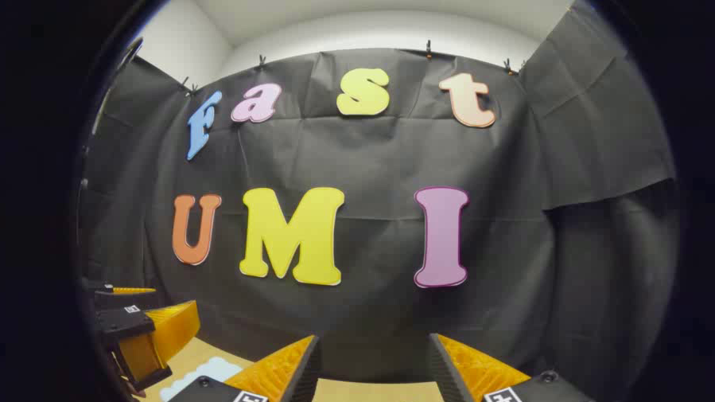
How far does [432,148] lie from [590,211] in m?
0.61

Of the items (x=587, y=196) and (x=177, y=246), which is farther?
(x=177, y=246)

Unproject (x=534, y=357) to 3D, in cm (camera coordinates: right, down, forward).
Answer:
(67.8, 63.1, 64.8)

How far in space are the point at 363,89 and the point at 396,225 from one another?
61.8 centimetres

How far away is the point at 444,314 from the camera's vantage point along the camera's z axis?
705mm

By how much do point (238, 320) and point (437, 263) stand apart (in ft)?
2.47

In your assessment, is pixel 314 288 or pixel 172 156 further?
pixel 172 156

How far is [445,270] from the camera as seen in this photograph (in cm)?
71.7

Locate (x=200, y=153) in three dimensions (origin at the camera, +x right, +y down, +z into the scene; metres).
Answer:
(-0.733, -0.290, 1.060)

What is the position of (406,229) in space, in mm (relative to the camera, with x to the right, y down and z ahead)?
(145, 94, 767)

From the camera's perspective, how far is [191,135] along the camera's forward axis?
1110mm

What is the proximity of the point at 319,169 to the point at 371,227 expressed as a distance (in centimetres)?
28.6

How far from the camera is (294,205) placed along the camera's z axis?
0.85 m

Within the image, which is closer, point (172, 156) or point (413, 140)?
point (413, 140)

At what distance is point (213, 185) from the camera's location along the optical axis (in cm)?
98.6

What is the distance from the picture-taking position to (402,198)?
0.80 meters

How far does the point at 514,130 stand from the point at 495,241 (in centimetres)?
49.3

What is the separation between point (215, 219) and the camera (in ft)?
3.07

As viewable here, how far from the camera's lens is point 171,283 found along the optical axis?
3.063 ft

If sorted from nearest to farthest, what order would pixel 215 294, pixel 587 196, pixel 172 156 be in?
pixel 587 196 → pixel 215 294 → pixel 172 156

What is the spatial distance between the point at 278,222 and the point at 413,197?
17.58 inches

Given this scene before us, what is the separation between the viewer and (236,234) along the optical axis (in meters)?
0.89

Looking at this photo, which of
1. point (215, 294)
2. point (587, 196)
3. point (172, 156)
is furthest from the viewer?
point (172, 156)
